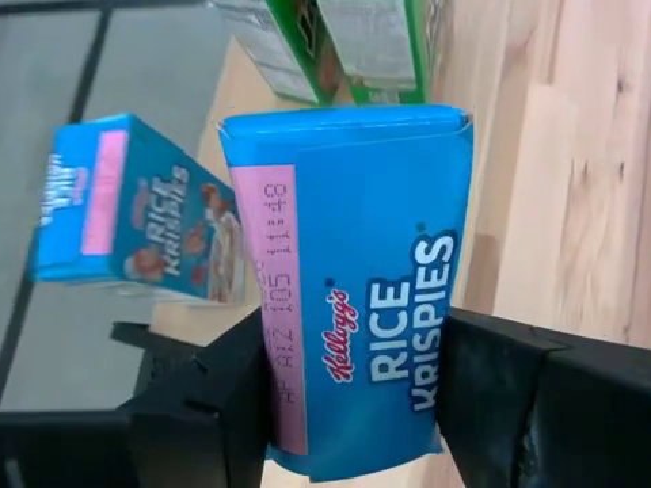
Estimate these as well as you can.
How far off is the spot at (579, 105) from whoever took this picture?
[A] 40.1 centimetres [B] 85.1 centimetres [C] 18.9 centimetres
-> A
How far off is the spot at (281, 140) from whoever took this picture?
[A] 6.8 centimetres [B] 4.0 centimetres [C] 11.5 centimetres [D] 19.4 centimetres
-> A
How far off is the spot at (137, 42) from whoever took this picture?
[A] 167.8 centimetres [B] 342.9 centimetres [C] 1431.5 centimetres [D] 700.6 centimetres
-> A
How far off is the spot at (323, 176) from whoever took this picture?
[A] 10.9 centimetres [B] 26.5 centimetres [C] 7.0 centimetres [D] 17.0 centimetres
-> C
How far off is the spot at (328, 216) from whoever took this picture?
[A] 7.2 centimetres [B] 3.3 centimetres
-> A
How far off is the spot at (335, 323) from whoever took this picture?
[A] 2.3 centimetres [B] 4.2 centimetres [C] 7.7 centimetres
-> C
